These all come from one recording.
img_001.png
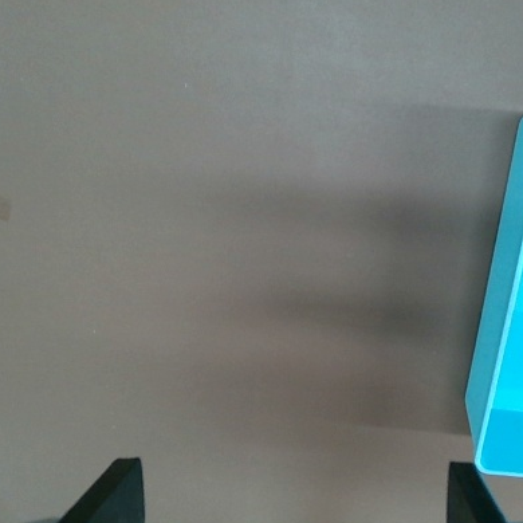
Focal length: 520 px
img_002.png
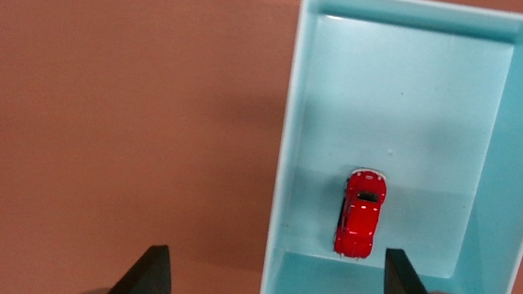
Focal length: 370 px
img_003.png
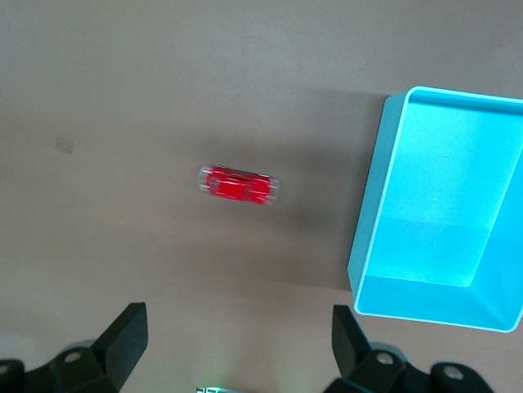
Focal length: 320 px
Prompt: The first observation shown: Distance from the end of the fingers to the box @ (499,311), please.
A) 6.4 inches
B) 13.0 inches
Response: B

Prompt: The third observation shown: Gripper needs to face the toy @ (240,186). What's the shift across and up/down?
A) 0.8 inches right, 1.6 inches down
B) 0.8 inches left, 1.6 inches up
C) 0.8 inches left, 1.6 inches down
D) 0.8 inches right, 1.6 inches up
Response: B

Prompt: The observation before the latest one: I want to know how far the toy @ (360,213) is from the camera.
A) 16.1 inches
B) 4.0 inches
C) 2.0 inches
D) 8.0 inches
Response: A

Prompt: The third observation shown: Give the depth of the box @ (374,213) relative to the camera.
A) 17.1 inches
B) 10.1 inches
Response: A

